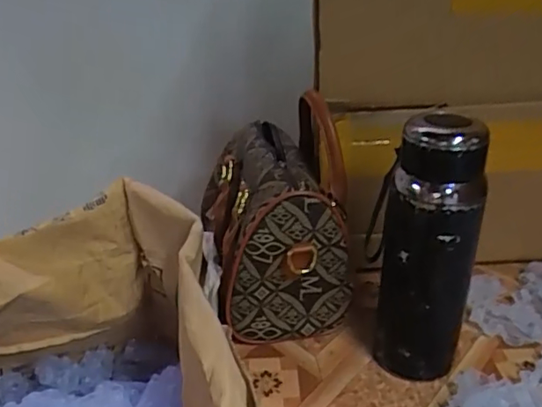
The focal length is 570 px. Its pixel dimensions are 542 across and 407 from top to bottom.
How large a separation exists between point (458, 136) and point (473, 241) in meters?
0.09

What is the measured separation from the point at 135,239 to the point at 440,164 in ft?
1.35

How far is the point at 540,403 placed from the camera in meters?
0.46

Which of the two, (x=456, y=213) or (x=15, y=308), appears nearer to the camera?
(x=456, y=213)

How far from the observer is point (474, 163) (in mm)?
418

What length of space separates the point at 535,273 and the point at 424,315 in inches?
9.09

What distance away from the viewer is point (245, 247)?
20.14 inches

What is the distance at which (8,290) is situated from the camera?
61.5 centimetres

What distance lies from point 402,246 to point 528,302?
0.774ft

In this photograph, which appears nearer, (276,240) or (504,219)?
(276,240)

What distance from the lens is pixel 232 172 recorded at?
0.67m

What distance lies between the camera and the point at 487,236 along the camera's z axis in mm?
648

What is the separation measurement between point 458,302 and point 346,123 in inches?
8.76

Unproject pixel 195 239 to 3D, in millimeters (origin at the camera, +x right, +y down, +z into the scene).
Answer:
(-74, 35, 554)

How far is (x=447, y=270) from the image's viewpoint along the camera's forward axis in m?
0.45

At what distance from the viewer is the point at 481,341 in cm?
55.6

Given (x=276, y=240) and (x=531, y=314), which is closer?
(x=276, y=240)

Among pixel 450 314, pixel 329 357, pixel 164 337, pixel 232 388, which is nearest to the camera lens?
pixel 232 388

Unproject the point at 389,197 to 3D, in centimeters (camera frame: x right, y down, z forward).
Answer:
(9.8, -0.5, 46.7)

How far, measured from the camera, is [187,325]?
0.47 m

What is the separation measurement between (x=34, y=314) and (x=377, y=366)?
39.3 cm

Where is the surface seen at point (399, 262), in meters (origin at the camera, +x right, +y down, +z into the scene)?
(0.105, 0.048, 0.462)

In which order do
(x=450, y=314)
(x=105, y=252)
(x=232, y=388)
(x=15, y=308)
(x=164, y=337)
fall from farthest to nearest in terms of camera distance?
(x=164, y=337) → (x=105, y=252) → (x=15, y=308) → (x=450, y=314) → (x=232, y=388)
